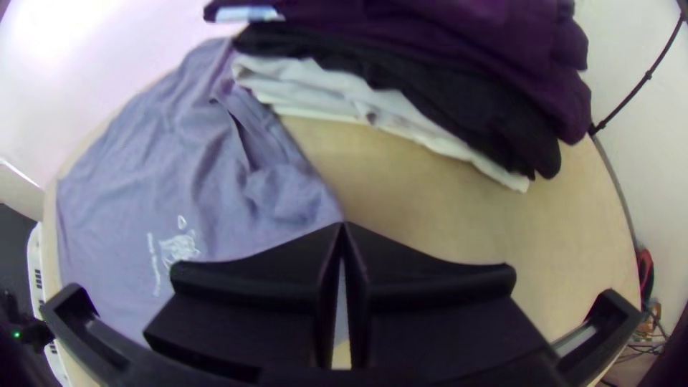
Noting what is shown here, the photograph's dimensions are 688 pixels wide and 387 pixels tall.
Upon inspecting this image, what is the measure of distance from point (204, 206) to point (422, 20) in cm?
26.1

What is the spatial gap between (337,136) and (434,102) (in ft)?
0.349

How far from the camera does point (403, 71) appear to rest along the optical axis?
6.76 inches

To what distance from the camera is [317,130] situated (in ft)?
0.830

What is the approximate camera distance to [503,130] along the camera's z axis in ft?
0.496

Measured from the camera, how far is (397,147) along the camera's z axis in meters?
0.235

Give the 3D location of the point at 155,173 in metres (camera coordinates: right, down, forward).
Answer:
(-0.251, 0.013, 0.257)

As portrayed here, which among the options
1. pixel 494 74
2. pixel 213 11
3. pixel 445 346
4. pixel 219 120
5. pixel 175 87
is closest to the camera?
pixel 445 346

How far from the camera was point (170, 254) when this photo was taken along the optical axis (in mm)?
211

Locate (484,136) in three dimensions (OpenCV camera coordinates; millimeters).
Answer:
(110, -22, 170)

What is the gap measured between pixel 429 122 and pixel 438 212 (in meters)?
0.079

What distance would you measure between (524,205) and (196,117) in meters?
0.399

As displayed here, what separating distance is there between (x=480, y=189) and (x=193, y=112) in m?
0.357

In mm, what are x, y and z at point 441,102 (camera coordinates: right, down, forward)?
(73, -46, 172)

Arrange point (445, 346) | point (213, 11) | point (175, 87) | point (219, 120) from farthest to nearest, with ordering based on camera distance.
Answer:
point (175, 87) > point (219, 120) > point (213, 11) > point (445, 346)

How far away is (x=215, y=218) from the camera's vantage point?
0.224 meters

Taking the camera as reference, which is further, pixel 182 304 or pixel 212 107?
pixel 212 107

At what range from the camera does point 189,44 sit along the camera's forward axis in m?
0.378

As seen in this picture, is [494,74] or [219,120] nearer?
[494,74]

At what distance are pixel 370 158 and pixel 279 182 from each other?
3.54 inches

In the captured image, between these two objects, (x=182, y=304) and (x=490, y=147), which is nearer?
(x=182, y=304)

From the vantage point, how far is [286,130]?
0.846ft

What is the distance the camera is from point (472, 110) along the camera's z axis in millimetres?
159
